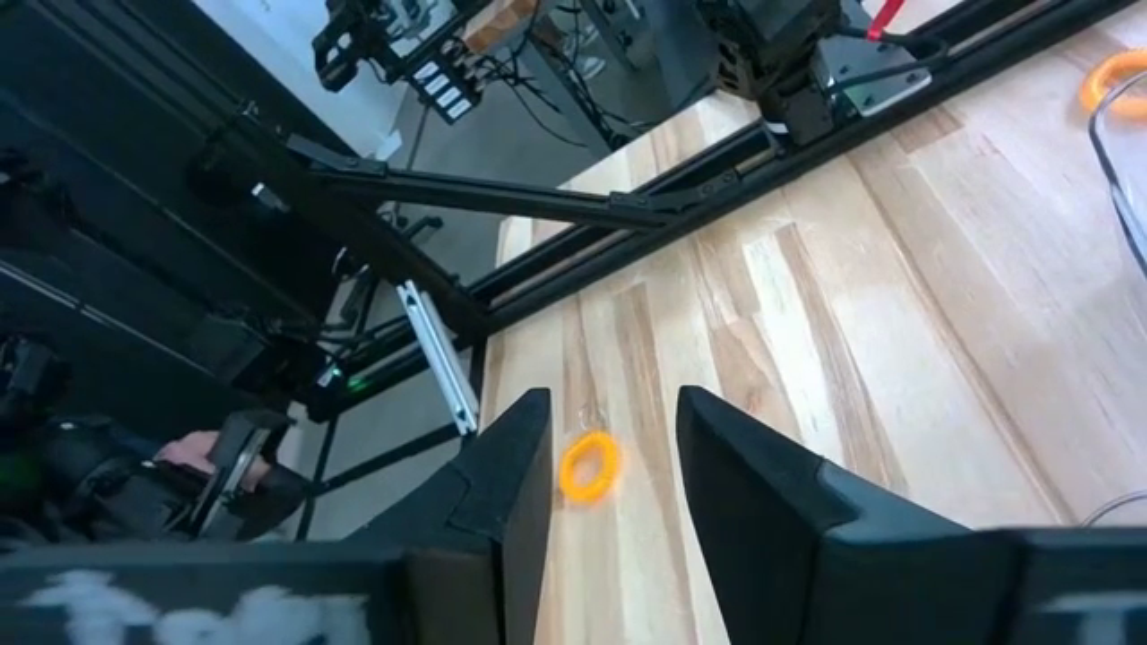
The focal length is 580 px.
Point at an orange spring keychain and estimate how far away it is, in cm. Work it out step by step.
Pixel: (595, 445)
Edge pixels: (574, 500), (604, 431)
Size in the image = √((604 - 574)² + (500 - 431)²) = 75 px
True size ≈ 5.5 cm
Distance = focal length · true size / size in the image = 580 · 5.5 / 75 = 42.5 cm
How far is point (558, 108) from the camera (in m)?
1.598
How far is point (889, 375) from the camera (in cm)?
33.8
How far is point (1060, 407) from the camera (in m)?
0.280
